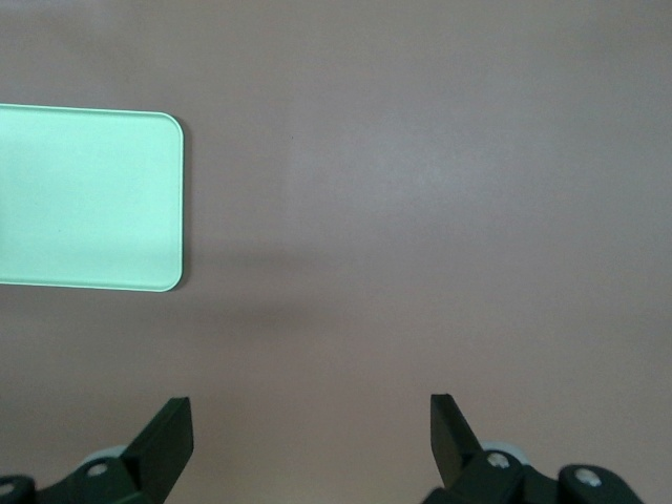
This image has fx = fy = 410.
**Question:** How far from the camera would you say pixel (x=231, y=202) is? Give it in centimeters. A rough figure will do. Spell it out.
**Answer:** Sixty-one centimetres

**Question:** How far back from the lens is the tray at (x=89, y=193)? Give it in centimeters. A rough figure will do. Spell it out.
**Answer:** Sixty-one centimetres

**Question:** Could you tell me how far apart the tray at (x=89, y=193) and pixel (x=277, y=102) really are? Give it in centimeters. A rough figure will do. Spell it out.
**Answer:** Thirty-one centimetres

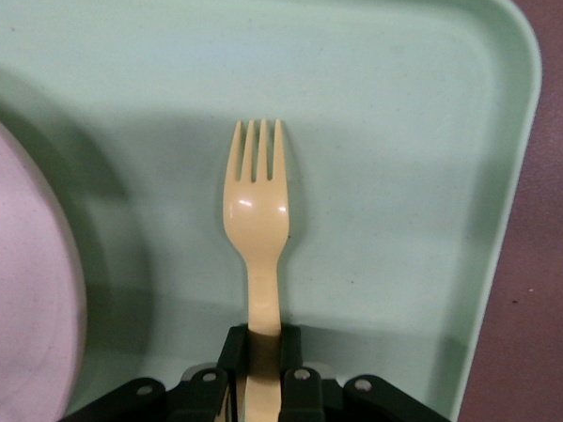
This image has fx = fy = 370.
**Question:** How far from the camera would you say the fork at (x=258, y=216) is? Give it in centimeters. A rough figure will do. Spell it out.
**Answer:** Thirteen centimetres

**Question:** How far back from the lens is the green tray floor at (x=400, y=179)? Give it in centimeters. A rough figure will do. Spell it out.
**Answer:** Fourteen centimetres

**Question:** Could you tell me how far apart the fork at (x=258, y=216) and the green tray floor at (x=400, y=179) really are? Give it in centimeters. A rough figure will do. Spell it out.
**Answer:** Six centimetres

